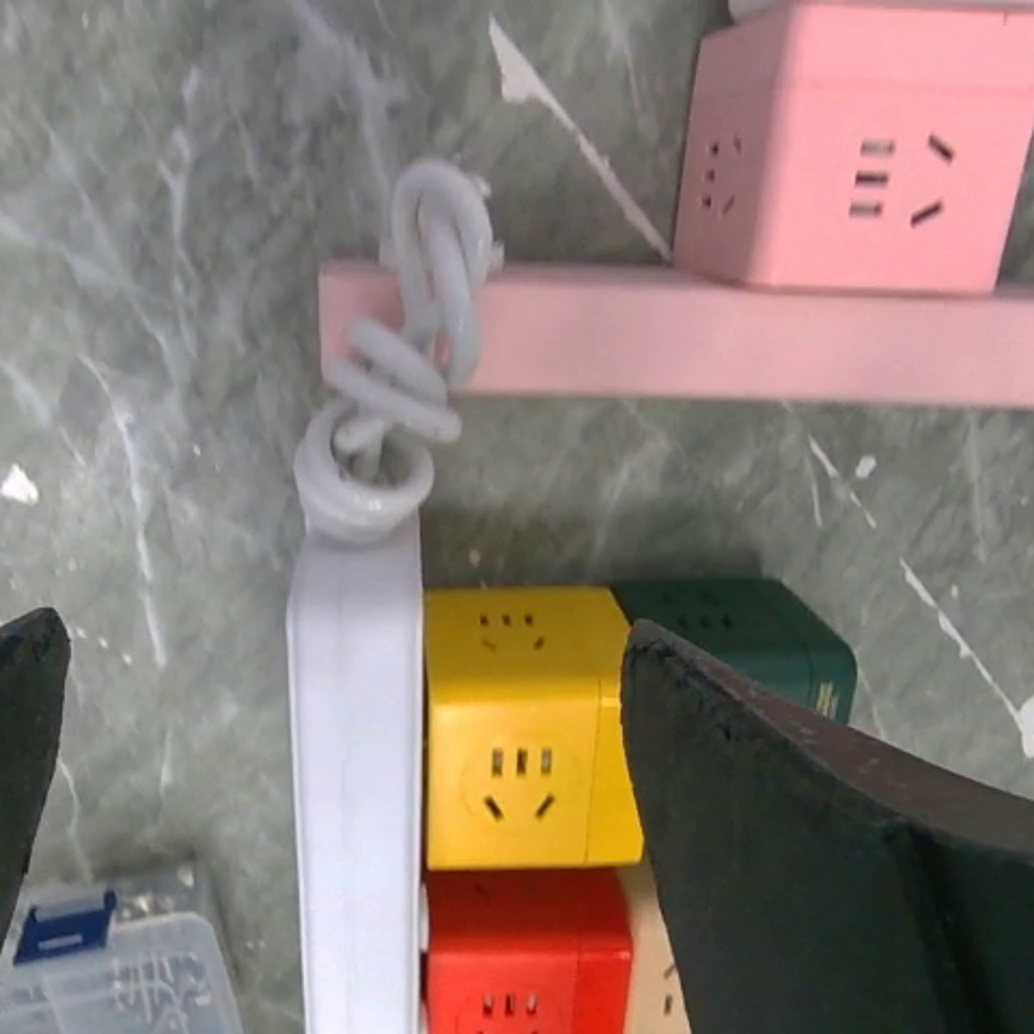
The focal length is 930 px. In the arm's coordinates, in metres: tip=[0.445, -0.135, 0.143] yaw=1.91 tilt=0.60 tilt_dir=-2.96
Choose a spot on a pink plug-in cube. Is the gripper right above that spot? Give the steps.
Pink plug-in cube: pixel (860, 154)
Spot straight below the gripper: (322, 511)
Error right in the picture ≈ 0.118 m
Error up in the picture ≈ 0.080 m
Picture right, in the arm's axes = (cos(yaw), sin(yaw)) = (cos(1.91), sin(1.91)) = (-0.333, 0.943)
Picture up, in the arm's axes = (-sin(yaw), cos(yaw)) = (-0.943, -0.333)
Move = error right · picture right + error up · picture up = 0.118 · (-0.333, 0.943) + 0.080 · (-0.943, -0.333) = (-0.115, 0.085) m
New position = tip + move = (0.445, -0.135) + (-0.115, 0.085) = (0.330, -0.050) m
Length of the move = √((-0.115)² + 0.085²) = 0.143 m
Lined up (within 0.02 m)? 0.143 ≥ 0.02, so no
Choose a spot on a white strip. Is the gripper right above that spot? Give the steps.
White strip: pixel (358, 774)
Spot straight below the gripper: (322, 511)
Error right in the picture ≈ 0.007 m
Error up in the picture ≈ -0.059 m
Picture right, in the arm's axes = (cos(yaw), sin(yaw)) = (cos(1.91), sin(1.91)) = (-0.333, 0.943)
Picture up, in the arm's axes = (-sin(yaw), cos(yaw)) = (-0.943, -0.333)
Move = error right · picture right + error up · picture up = 0.007 · (-0.333, 0.943) + (-0.059) · (-0.943, -0.333) = (0.053, 0.026) m
New position = tip + move = (0.445, -0.135) + (0.053, 0.026) = (0.498, -0.109) m
Length of the move = √(0.053² + 0.026²) = 0.059 m
Lined up (within 0.02 m)? 0.059 ≥ 0.02, so no
